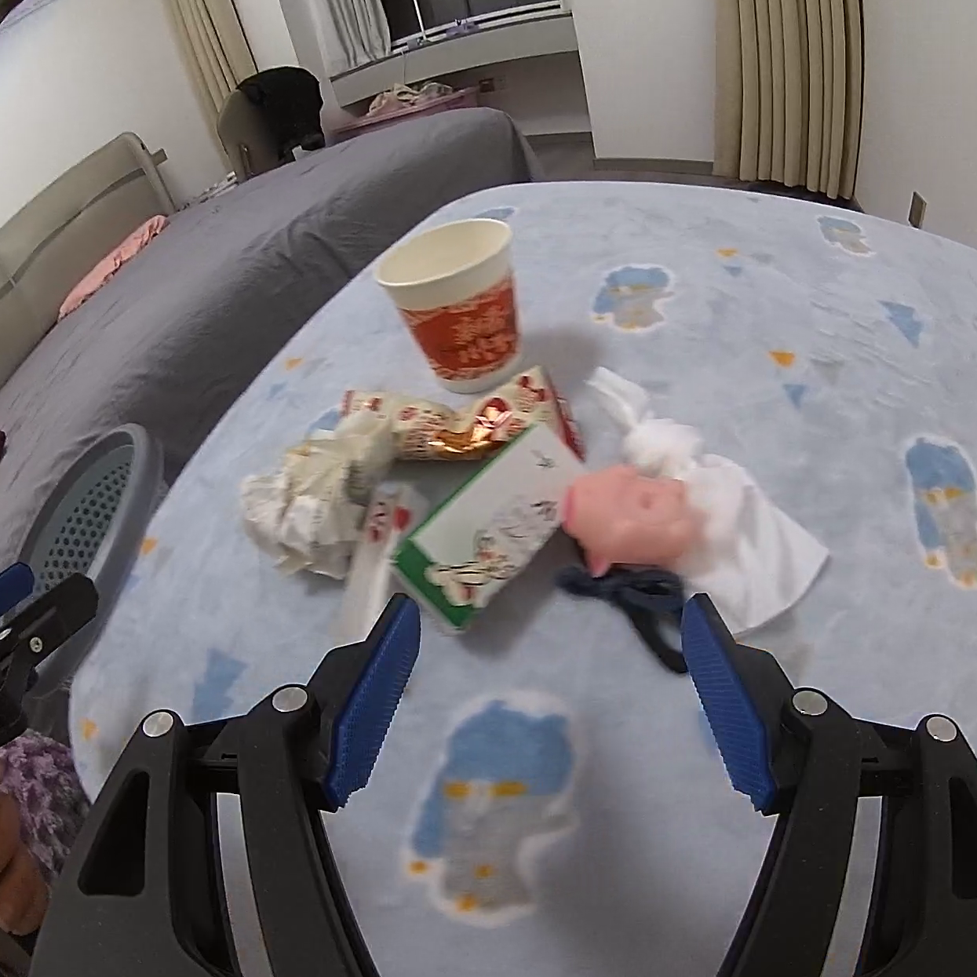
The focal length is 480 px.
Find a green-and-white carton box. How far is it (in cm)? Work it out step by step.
Location: (488, 534)
Endpoints: (460, 485), (534, 556)
Span in the image = √((534 - 460)² + (556 - 485)²) = 103 px
Real span ≈ 3.7 cm
Depth = focal length × real span / span in the image = 480 × 3.7 / 103 = 17.2 cm
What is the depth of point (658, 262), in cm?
32.4
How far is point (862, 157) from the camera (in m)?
1.08
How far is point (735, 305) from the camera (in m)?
0.28
